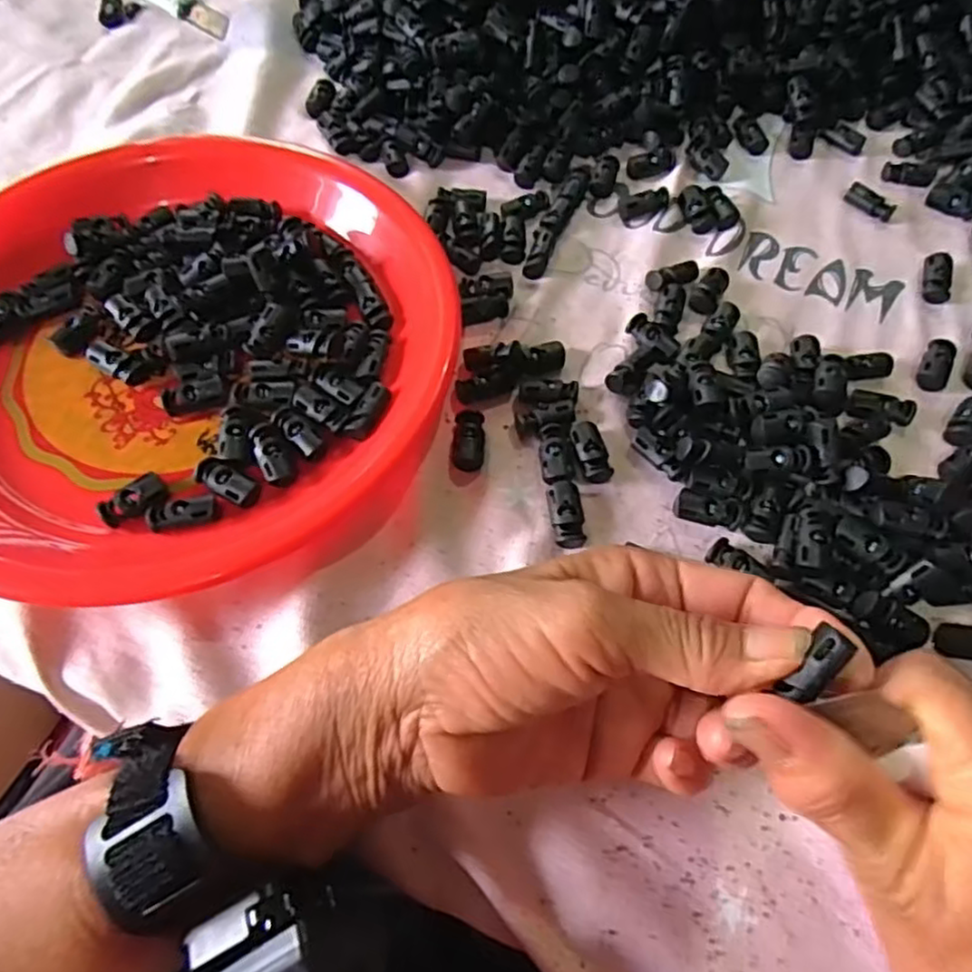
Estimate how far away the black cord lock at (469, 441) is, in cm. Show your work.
Edge pixels: (471, 409), (465, 473)
Actual span ≈ 2.9 cm
Span in pixels = √((471 − 465)² + (473 − 409)²) = 64 px
Focal length ≈ 680 px
Depth = focal length × actual span ÷ span in pixels = 680 × 2.9 ÷ 64 = 30.8 cm
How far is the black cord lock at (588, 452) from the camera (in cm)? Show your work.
Edge pixels: (581, 420), (600, 484)
Actual span ≈ 3.0 cm
Span in pixels = √((600 − 581)² + (484 − 420)²) = 67 px
Depth = focal length × actual span ÷ span in pixels = 680 × 3.0 ÷ 67 = 30.4 cm
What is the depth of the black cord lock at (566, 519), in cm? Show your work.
Edge pixels: (561, 480), (572, 549)
Actual span ≈ 3.0 cm
Span in pixels = √((572 − 561)² + (549 − 480)²) = 70 px
Depth = focal length × actual span ÷ span in pixels = 680 × 3.0 ÷ 70 = 29.1 cm
